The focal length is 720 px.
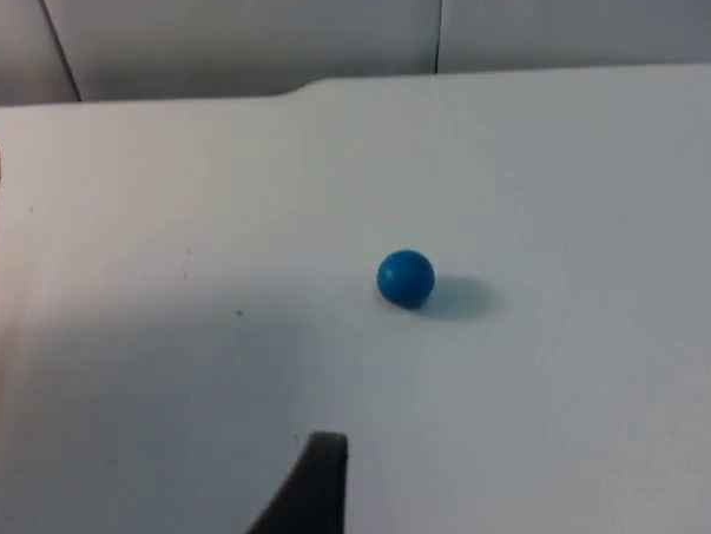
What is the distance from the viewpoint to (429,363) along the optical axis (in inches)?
20.02

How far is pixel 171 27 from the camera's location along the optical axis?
2.560 ft

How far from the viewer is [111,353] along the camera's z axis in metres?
0.53

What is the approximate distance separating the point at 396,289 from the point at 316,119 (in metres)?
0.26

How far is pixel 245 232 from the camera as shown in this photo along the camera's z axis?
60.6 centimetres

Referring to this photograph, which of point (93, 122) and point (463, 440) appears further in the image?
point (93, 122)

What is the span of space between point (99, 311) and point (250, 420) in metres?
0.16

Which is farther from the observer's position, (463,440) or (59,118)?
(59,118)

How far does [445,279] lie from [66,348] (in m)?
0.29

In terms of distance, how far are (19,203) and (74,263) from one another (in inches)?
3.93

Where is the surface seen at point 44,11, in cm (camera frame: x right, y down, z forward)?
(-32.4, -26.6, 76.8)

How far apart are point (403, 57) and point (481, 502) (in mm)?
528

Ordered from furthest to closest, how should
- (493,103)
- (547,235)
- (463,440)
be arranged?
(493,103) > (547,235) > (463,440)

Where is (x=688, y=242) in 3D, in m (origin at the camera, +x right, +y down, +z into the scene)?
(0.266, -0.020, 0.578)

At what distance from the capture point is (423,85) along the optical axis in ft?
2.43

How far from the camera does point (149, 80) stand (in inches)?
32.59

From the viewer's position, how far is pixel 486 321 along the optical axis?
532 millimetres

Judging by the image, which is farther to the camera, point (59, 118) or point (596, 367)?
point (59, 118)

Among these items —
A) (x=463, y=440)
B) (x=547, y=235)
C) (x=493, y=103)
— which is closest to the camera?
(x=463, y=440)

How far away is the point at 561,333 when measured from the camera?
1.713 feet

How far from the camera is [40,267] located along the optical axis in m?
0.59

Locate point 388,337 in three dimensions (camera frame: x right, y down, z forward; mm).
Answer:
(24, 52, 526)

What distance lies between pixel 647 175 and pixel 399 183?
0.22 metres
